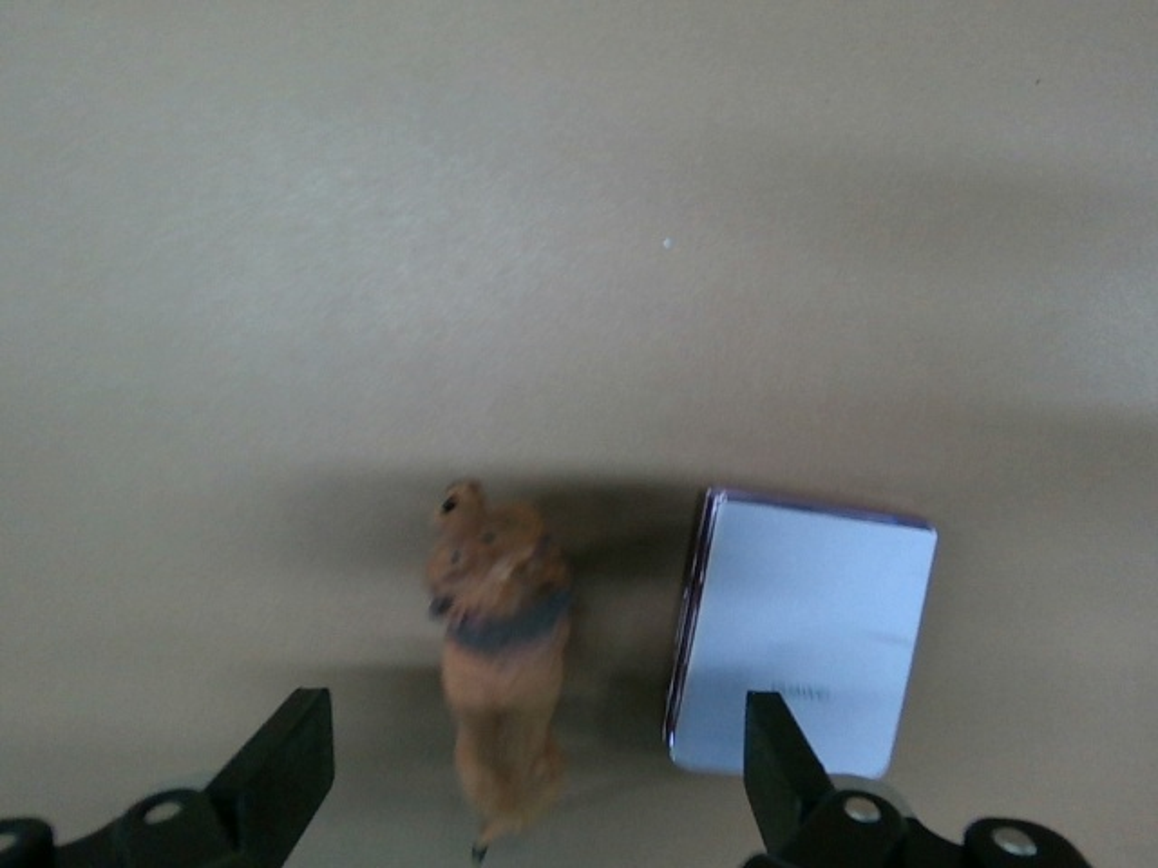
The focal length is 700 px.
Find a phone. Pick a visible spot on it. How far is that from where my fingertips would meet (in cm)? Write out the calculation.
Where the fingertips would meet: pixel (540, 706), depth: about 16.4 cm
Phone: pixel (802, 592), depth: about 21.5 cm
Ahead = object depth - fingertip depth = 21.5 - 16.4 = 5.1 cm
Right of the fingertips: about 7.7 cm
Down from the fingertips: about -1.6 cm
Distance = sqrt(ahead^2 + right^2 + down^2) = sqrt(5.1^2 + 7.7^2 + (-1.6)^2) = 9.4 cm
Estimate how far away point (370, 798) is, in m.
0.221
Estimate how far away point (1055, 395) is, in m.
0.230
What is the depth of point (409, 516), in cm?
21.3
